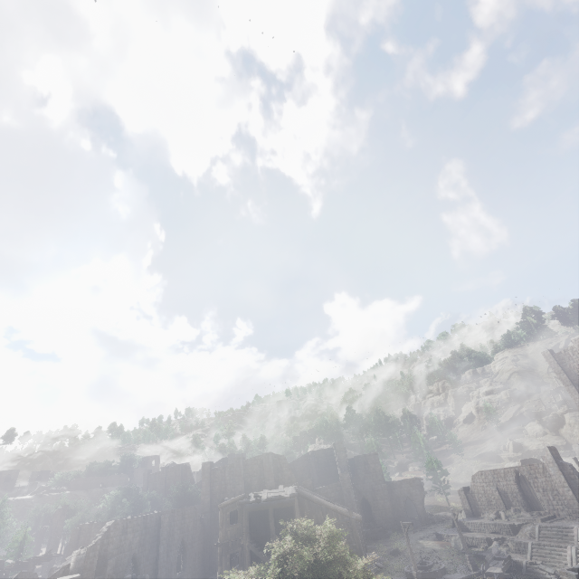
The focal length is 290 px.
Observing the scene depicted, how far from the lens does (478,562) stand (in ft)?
97.3

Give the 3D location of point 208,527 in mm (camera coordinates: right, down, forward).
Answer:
(-10593, 31188, 37875)

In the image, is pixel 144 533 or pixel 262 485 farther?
pixel 262 485

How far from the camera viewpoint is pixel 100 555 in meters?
23.5

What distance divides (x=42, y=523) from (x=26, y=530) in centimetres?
2609

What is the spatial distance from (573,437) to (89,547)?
8222cm

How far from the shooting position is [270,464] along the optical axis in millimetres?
40219

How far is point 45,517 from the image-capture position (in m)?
65.8

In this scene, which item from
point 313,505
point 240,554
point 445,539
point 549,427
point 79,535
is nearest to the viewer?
point 240,554

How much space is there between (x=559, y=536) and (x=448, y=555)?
11.4 m

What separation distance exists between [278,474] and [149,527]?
53.9 ft

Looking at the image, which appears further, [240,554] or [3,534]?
[3,534]

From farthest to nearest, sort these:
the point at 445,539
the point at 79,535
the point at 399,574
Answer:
the point at 79,535
the point at 445,539
the point at 399,574

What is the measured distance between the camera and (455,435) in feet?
252

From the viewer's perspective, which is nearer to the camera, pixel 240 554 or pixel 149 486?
pixel 240 554

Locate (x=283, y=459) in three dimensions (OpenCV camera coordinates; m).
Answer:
(-0.82, 23.79, 40.59)

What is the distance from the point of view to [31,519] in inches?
2522

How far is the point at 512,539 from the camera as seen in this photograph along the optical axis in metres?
30.1

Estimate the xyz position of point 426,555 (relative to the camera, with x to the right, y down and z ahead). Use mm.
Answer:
(15831, 30773, 33438)

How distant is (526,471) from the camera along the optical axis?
3378 cm

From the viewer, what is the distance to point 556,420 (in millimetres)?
62656

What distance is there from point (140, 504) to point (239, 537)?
43202 millimetres

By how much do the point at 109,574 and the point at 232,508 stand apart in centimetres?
1023
